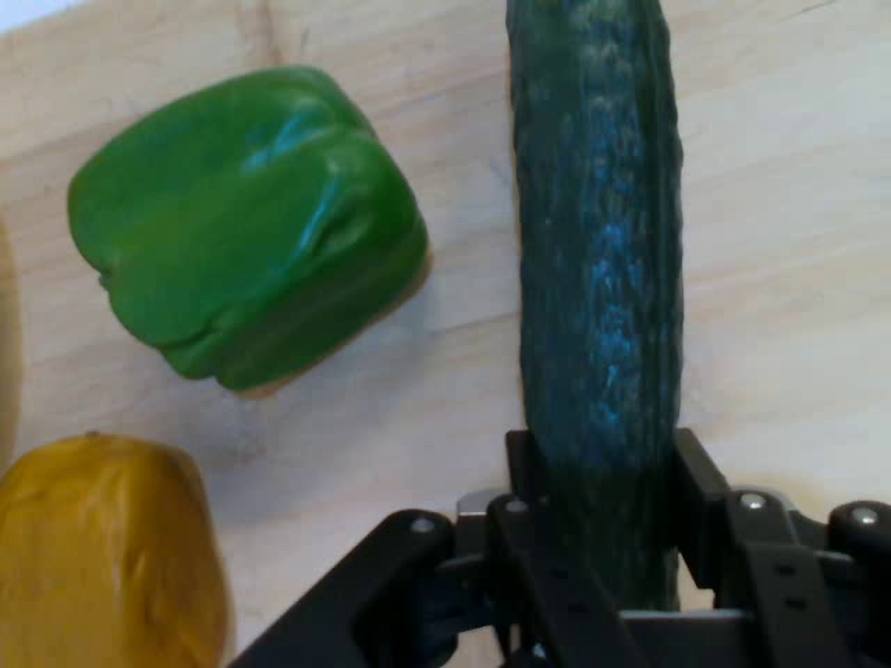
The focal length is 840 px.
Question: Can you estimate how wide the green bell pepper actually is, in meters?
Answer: approximately 0.076 meters

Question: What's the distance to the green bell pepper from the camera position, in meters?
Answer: approximately 0.201 meters

